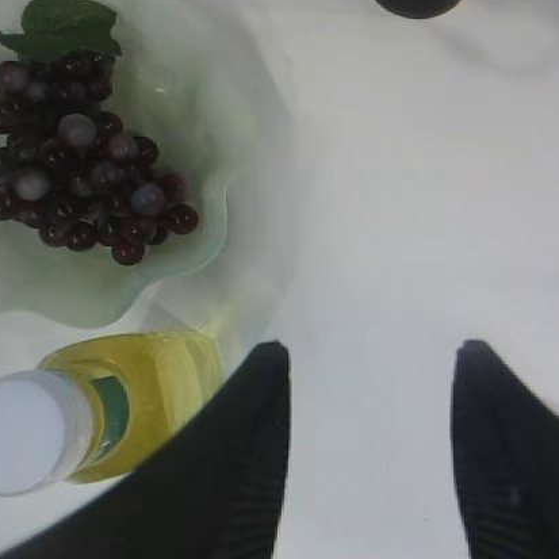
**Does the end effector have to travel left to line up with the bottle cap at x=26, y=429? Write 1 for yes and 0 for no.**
1

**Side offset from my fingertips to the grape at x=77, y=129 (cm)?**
left 15.6 cm

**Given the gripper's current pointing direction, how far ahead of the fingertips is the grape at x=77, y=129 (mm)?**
253 mm

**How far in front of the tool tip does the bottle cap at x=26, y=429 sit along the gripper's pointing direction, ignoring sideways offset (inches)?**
3.2 in

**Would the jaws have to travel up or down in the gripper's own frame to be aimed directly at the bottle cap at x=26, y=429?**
down

